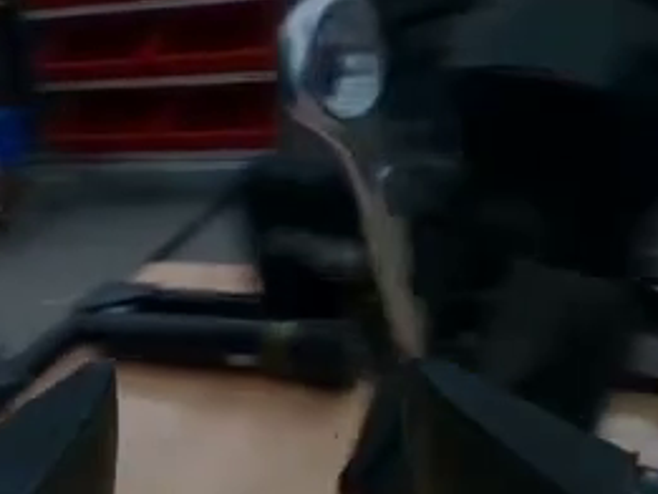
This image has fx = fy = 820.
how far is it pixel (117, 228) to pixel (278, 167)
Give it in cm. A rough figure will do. 325
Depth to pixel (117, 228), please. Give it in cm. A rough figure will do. 341
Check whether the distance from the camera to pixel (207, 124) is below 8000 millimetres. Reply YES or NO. YES
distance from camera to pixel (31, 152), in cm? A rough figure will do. 356
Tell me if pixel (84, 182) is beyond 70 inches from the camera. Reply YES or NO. YES
